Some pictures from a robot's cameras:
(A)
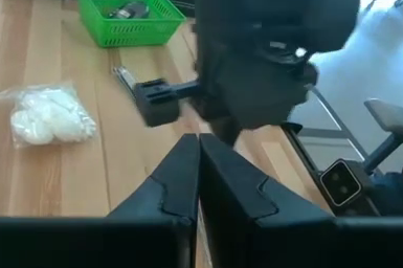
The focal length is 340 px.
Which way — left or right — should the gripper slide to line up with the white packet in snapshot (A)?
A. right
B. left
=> B. left
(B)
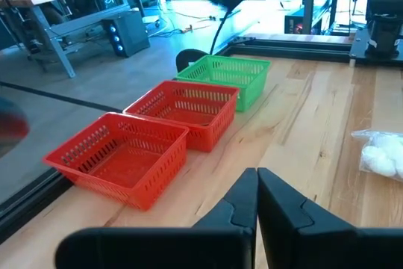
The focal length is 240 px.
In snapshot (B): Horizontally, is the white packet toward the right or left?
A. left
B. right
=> B. right
